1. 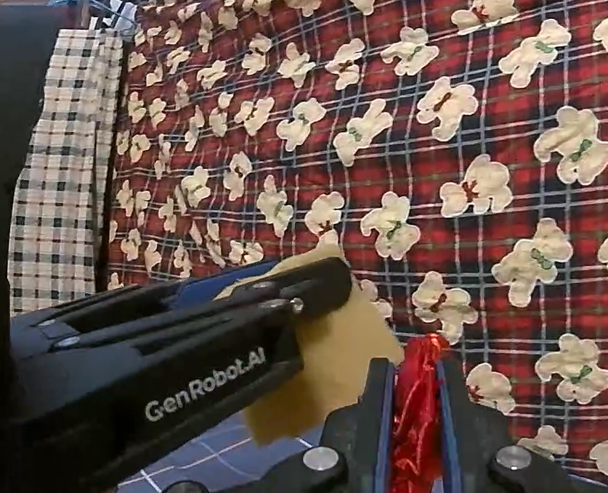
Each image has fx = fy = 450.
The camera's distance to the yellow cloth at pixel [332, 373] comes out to 16 centimetres.
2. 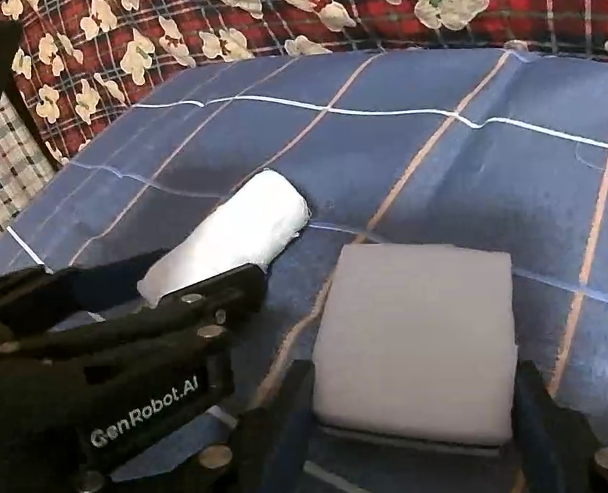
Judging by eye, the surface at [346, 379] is 11 centimetres from the camera.
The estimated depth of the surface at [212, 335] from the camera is 11 centimetres.
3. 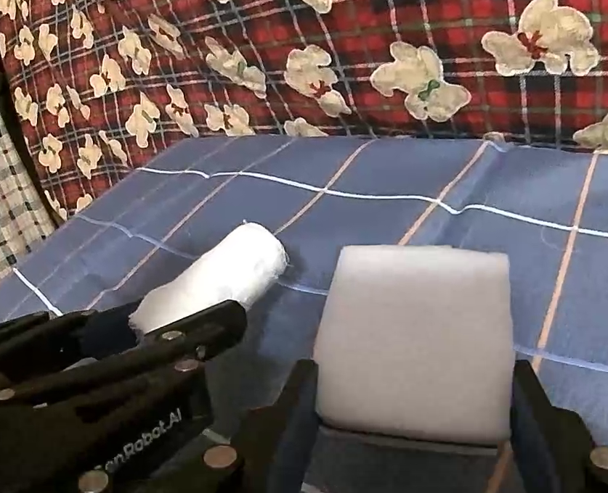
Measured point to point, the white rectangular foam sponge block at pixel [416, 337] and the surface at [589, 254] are 14 centimetres apart.
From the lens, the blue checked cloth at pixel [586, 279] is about 18 centimetres away.
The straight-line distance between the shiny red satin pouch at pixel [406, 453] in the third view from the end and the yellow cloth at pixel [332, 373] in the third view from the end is 6 centimetres.
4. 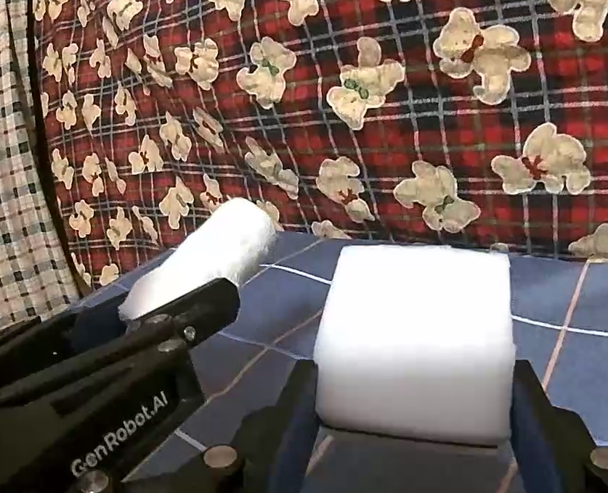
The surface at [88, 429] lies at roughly 8 centimetres from the camera.
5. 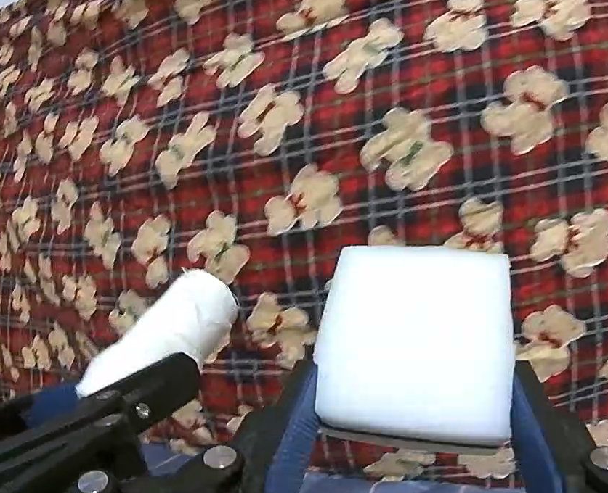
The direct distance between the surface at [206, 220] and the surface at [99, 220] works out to 18 centimetres.
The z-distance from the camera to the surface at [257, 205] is 43 centimetres.
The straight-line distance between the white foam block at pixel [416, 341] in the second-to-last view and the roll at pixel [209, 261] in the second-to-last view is 10 centimetres.
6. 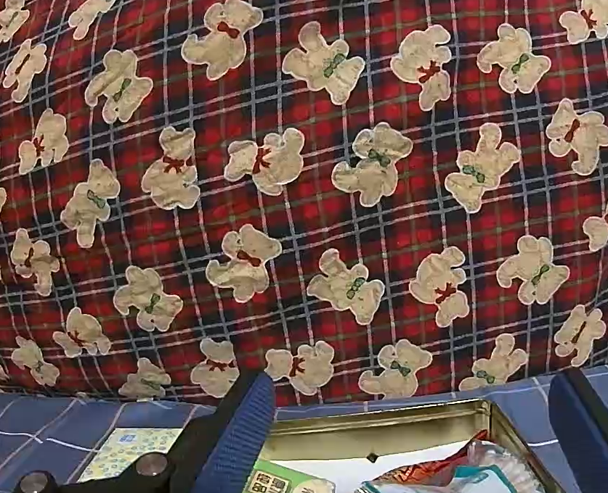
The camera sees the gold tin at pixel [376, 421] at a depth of 33 centimetres.
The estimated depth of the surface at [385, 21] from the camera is 36 centimetres.
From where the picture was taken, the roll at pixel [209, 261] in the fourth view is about 18 centimetres away.
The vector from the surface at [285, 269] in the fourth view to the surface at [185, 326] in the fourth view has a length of 27 centimetres.
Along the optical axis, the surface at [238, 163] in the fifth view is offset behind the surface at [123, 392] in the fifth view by 31 centimetres.
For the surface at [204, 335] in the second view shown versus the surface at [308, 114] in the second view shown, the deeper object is the surface at [308, 114] in the second view shown.
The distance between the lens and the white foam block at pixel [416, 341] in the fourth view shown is 11 centimetres.
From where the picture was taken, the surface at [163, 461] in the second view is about 14 centimetres away.
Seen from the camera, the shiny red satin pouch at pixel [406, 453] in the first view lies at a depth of 10 centimetres.
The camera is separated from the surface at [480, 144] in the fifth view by 34 centimetres.
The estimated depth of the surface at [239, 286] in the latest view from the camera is 42 centimetres.
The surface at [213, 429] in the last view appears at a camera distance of 9 centimetres.
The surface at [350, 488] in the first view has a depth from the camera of 7 centimetres.
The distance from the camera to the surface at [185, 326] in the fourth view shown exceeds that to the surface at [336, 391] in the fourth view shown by 3 centimetres.
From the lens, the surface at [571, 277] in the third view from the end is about 30 centimetres away.
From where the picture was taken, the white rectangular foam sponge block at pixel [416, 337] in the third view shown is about 11 centimetres away.
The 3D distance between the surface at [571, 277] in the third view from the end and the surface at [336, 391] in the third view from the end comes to 27 centimetres.
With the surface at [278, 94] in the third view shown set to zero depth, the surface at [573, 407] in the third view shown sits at -27 centimetres.
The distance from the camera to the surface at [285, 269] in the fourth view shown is 41 centimetres.
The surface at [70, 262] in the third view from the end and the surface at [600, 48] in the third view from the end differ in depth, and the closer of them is the surface at [600, 48] in the third view from the end.
